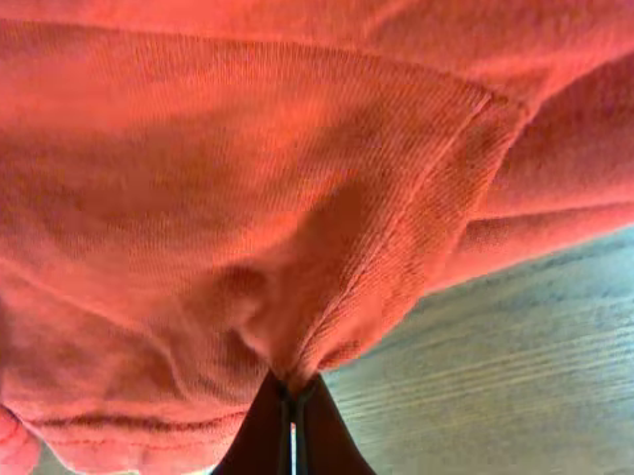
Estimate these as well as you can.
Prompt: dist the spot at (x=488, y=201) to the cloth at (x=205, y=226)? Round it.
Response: Around 6 centimeters.

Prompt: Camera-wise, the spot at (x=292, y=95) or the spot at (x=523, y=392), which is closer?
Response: I'd say the spot at (x=292, y=95).

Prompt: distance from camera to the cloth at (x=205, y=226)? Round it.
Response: 10 centimeters.

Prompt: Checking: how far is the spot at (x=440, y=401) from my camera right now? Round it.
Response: It's 12 centimeters away.

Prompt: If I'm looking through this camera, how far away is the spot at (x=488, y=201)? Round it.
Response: I'd say 9 centimeters.

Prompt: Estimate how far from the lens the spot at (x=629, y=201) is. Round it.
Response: It's 9 centimeters away.

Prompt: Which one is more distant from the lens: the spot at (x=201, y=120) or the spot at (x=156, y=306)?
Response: The spot at (x=156, y=306), it's more distant.

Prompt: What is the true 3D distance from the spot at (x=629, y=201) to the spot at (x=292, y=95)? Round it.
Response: That's roughly 7 centimeters.

